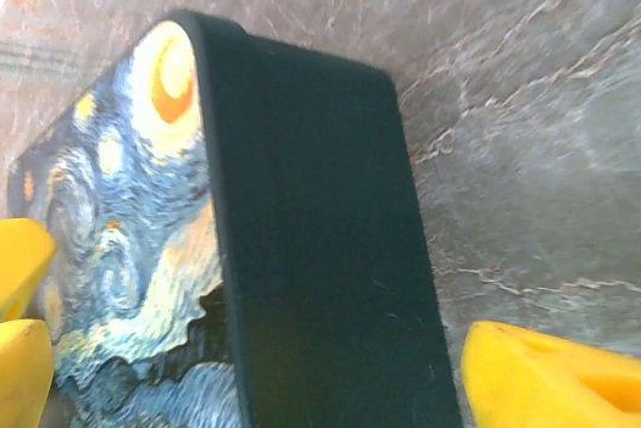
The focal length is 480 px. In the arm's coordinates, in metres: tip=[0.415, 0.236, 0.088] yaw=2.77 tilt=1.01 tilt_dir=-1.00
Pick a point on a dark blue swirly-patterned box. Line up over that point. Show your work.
Dark blue swirly-patterned box: at (239, 305)
Going straight down, the gripper lands at: (267, 341)
Error right in the picture ~ 0.001 m
Error up in the picture ~ 0.009 m
Picture right, in the arm's axes = (cos(yaw), sin(yaw)) = (cos(2.77), sin(2.77)) = (-0.932, 0.363)
Picture up, in the arm's axes = (-sin(yaw), cos(yaw)) = (-0.363, -0.932)
Move = error right * picture right + error up * picture up = 0.001 * (-0.932, 0.363) + 0.009 * (-0.363, -0.932) = (-0.004, -0.008) m
Goal = tip + move = (0.415, 0.236) + (-0.004, -0.008) = (0.411, 0.228) m
Distance to move = sqrt((-0.004)**2 + (-0.008)**2) = 0.009 m
Lined up before the move (within 0.02 m)? 0.009 < 0.02, so yes
